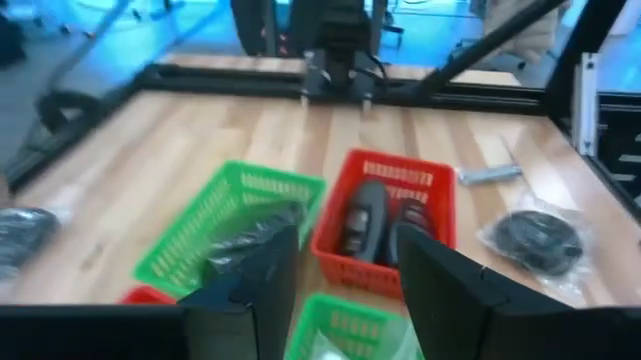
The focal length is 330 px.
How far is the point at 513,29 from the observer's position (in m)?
0.464

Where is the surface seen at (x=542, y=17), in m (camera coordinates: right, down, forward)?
(0.310, -0.234, 0.452)

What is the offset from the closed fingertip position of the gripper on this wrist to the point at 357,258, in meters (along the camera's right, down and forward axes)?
(0.021, 0.049, 0.181)

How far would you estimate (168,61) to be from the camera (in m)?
0.695

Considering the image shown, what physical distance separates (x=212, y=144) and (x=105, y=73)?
2.969 m

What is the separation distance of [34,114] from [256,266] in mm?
2963

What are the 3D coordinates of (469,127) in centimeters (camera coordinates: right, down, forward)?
(23.5, -8.9, 51.8)

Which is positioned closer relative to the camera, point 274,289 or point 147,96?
point 274,289

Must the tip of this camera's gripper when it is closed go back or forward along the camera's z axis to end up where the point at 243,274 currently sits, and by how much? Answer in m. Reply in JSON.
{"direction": "back", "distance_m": 0.040}

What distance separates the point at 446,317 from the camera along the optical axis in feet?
0.238

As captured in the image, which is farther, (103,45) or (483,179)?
(103,45)

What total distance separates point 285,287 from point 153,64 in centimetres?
69.0

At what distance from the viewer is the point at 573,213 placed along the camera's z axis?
1.227 feet

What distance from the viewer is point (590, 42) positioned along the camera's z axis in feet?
1.524

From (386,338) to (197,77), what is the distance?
57.2 centimetres

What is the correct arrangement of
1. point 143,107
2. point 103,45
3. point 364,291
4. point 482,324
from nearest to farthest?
point 482,324, point 364,291, point 143,107, point 103,45

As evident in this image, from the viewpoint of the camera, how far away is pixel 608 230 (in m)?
0.355

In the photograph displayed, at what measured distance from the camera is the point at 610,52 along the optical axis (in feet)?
10.351

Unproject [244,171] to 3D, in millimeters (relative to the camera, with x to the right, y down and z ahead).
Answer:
(-82, -12, 345)

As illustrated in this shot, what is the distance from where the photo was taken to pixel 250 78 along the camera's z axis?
0.612 metres

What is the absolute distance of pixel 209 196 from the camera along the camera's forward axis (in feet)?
1.051

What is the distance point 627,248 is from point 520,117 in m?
0.273

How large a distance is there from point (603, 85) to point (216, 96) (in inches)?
127.35

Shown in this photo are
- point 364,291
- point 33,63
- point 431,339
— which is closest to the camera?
point 431,339

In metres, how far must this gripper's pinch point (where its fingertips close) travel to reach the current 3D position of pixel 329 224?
0.185

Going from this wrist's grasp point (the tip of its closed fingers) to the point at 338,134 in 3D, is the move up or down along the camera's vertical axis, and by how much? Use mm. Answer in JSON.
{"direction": "up", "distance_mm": 93}

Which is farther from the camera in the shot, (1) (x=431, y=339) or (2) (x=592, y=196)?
(2) (x=592, y=196)
